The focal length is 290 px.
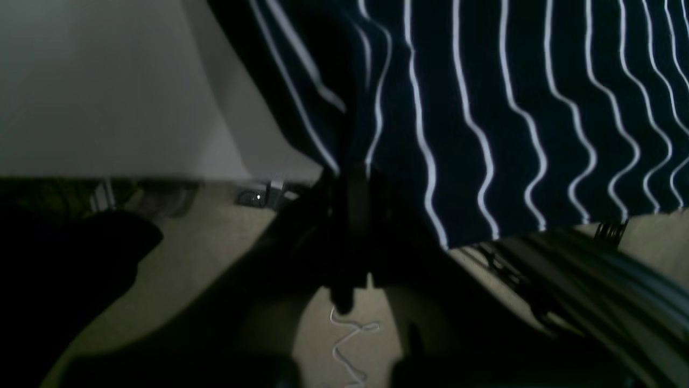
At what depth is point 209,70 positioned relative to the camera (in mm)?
141

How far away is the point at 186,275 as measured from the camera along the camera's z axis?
94.5cm

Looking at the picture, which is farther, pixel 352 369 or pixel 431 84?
pixel 352 369

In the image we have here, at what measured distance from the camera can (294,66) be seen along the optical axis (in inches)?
5.34

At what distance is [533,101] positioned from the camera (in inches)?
7.19

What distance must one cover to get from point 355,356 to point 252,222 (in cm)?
72.5

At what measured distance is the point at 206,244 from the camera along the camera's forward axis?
36.02 inches

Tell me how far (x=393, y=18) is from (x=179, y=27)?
4.04 inches

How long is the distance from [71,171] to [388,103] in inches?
6.58

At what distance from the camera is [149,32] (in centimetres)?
13.2

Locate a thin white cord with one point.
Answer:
(367,327)

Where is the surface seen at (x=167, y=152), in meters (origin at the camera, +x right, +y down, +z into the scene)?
(-0.096, -0.023, 0.153)

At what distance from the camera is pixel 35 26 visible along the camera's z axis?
4.91 inches

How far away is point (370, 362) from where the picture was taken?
122.2 centimetres

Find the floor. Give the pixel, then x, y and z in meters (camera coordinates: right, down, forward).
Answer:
(204,237), at (-0.451, 0.125, 0.906)

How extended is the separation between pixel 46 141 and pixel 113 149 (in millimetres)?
30

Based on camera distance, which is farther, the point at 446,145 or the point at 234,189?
the point at 234,189

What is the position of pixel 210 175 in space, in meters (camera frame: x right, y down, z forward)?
(-0.077, -0.012, 0.161)

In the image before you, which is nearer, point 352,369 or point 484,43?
point 484,43
